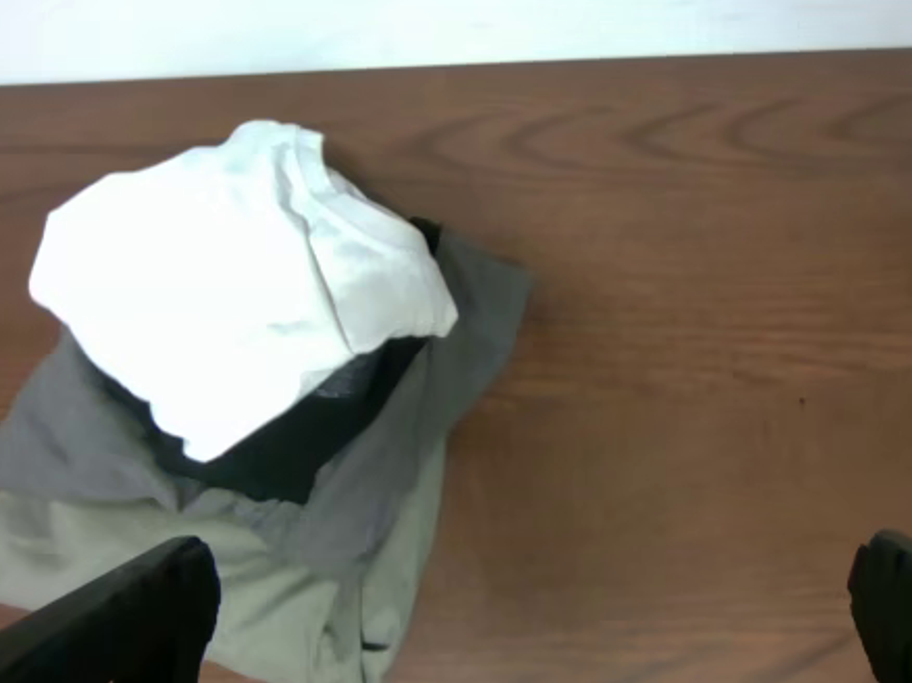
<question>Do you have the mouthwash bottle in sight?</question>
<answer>no</answer>
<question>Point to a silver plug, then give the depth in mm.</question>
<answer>no silver plug in this image</answer>
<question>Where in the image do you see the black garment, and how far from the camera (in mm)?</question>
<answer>(284, 450), 385 millimetres</answer>
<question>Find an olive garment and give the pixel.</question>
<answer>(294, 579)</answer>
